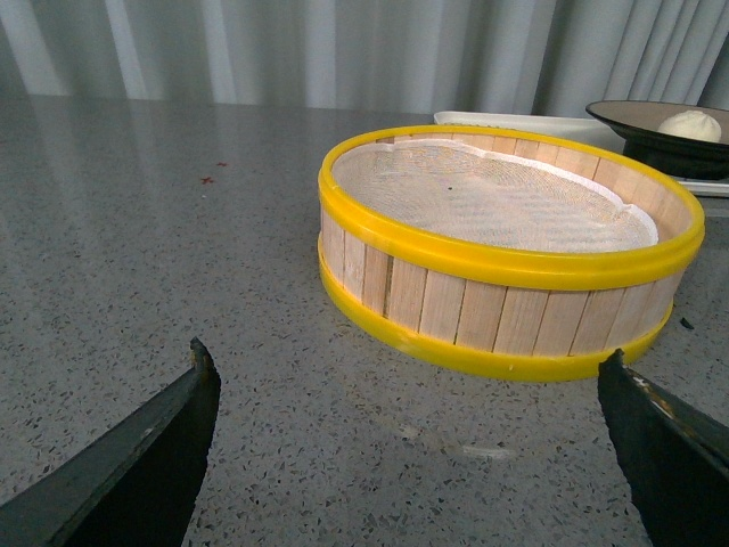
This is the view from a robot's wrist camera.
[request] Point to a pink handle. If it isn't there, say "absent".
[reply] absent
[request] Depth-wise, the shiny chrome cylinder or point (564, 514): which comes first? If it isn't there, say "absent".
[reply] absent
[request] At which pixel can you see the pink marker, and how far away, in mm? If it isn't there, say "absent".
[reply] absent
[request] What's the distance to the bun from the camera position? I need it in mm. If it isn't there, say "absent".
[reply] Roughly 420 mm
